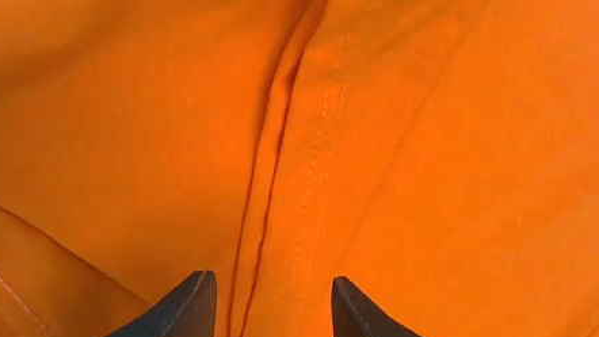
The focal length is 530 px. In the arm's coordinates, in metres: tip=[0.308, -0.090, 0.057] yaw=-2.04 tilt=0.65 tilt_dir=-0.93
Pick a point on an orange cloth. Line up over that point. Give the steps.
Orange cloth: pixel (439, 98)
Spot straight below the gripper: (235, 242)
Offset right in the picture ≈ 0.078 m
Offset up in the picture ≈ 0.046 m
Picture right, in the arm's axes = (cos(yaw), sin(yaw)) = (cos(-2.04), sin(-2.04)) = (-0.452, -0.892)
Picture up, in the arm's axes = (-sin(yaw), cos(yaw)) = (0.892, -0.452)
Move = offset right · picture right + offset up · picture up = 0.078 · (-0.452, -0.892) + 0.046 · (0.892, -0.452) = (0.006, -0.090) m
New position = tip + move = (0.308, -0.090) + (0.006, -0.090) = (0.314, -0.180) m
Distance to move = √(0.006² + (-0.090)²) = 0.090 m
Lined up before the move (within 0.02 m)? 0.090 ≥ 0.02, so no
